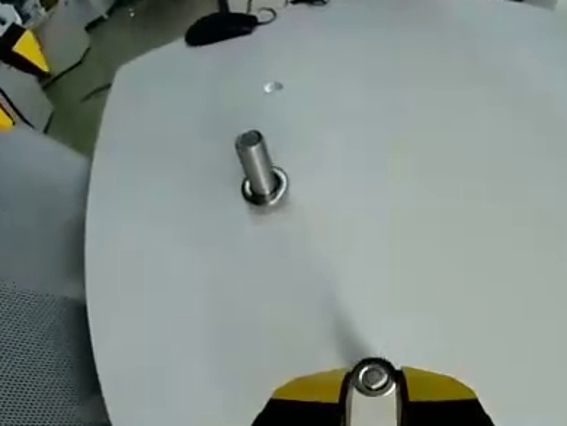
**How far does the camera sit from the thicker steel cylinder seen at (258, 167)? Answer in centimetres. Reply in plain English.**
Looking through the camera, the thicker steel cylinder seen at (258, 167) is about 20.3 cm away.

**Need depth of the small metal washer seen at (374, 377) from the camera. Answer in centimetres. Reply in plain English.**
The z-distance from the camera to the small metal washer seen at (374, 377) is 11.0 cm.

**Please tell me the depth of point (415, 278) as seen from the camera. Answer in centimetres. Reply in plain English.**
Along the camera's viewing axis, point (415, 278) is 19.4 cm out.

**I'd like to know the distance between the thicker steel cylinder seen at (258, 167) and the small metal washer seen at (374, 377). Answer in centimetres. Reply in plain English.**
The thicker steel cylinder seen at (258, 167) and the small metal washer seen at (374, 377) are 14.4 cm apart.

